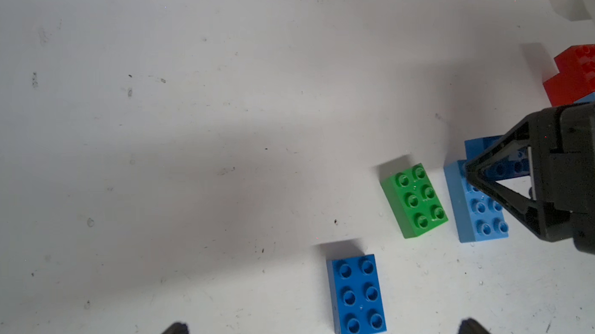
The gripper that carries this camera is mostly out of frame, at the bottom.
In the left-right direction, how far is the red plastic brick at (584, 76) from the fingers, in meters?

0.254 meters to the right

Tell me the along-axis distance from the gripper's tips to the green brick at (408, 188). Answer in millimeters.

133 millimeters

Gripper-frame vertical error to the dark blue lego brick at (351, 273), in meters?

0.059 meters down

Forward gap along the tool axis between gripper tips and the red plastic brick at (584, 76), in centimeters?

22.2 centimeters

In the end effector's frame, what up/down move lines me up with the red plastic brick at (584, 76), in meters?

0.040 meters up

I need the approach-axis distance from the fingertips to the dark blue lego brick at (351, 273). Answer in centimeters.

8.3 centimeters

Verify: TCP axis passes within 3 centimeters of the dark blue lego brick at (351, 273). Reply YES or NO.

NO

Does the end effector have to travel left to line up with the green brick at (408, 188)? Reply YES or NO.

NO

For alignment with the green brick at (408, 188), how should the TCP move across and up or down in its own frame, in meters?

0.069 meters to the right, 0.025 meters down

